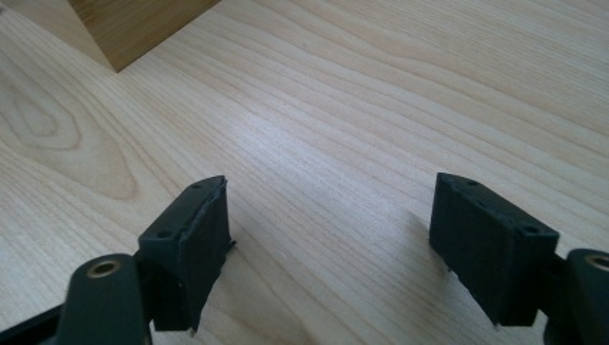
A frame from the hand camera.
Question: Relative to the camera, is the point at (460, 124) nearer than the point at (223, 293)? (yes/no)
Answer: No.

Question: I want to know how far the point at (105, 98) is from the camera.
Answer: 13.7 cm.

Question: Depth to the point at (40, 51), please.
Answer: 15.3 cm.

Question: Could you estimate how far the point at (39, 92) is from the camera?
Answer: 13.9 cm.

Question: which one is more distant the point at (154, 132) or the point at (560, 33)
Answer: The point at (560, 33).

